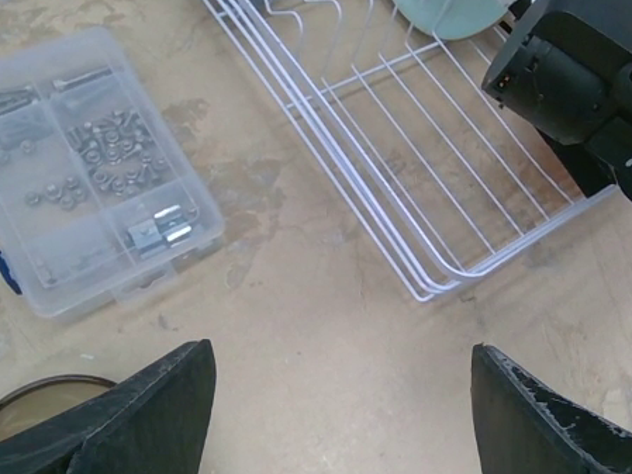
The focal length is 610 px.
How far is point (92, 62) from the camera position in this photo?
1.610 feet

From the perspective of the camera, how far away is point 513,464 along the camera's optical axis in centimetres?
10.0

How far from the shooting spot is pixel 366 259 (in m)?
0.475

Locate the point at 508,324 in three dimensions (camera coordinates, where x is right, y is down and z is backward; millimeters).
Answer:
(151, 68, -462)

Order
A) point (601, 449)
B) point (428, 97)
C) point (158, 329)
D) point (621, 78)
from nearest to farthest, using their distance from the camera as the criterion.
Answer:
point (601, 449) < point (621, 78) < point (158, 329) < point (428, 97)

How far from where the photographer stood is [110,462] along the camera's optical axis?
3.53 inches

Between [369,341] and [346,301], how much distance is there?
0.035m

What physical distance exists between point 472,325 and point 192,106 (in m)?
0.292

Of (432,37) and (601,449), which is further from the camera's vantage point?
(432,37)

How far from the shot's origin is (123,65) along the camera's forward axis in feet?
1.614

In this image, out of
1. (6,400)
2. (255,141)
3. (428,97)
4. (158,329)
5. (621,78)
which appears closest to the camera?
(621,78)

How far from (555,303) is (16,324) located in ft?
1.310

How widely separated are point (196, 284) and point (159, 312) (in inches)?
1.27

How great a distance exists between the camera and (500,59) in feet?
0.941

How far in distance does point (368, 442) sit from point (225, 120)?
0.929 ft

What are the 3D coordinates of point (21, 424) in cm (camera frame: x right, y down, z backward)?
(-16.8, 10.8, -36.1)

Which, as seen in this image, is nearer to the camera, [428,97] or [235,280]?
[235,280]

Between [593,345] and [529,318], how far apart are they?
5.5 cm

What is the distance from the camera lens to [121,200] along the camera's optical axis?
460 millimetres

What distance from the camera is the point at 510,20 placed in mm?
566

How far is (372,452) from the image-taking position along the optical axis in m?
0.412

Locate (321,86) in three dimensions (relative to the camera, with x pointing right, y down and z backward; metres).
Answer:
(0.006, -0.133, -0.543)

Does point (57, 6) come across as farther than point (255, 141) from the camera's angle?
Yes
